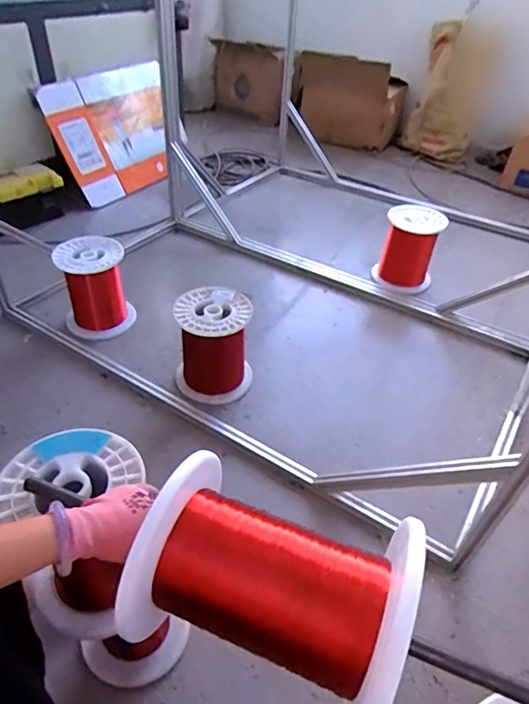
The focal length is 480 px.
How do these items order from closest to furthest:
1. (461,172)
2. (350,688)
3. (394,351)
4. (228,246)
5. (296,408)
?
(350,688)
(296,408)
(394,351)
(228,246)
(461,172)

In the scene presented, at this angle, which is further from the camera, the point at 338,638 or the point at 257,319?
the point at 257,319

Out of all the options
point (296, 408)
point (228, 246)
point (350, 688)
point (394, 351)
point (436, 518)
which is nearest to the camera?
point (350, 688)

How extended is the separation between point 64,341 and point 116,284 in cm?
24.1

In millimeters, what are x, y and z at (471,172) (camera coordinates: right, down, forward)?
(1045, -905, 2531)

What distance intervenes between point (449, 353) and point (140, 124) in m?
1.772

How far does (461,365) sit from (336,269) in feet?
1.796

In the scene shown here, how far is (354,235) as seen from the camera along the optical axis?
200.4 centimetres

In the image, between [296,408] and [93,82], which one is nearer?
[296,408]

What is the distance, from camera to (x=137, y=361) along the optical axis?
137.8cm

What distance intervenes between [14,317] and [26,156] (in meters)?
1.402

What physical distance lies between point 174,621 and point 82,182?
1.750 m

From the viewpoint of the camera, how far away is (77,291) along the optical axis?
4.386 feet

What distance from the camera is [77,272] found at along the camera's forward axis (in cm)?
131.9

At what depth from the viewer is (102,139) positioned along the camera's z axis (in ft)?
6.725

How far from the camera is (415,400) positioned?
132.3 cm

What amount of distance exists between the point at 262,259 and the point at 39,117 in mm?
1196

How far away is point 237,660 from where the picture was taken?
790mm

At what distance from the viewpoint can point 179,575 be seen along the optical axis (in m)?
0.430

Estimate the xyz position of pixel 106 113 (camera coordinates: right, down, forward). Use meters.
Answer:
(-0.675, -1.018, 2.086)

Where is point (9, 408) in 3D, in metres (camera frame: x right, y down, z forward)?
(-0.689, 0.154, 1.261)

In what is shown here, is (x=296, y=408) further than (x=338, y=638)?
Yes

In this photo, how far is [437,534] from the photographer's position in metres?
1.012
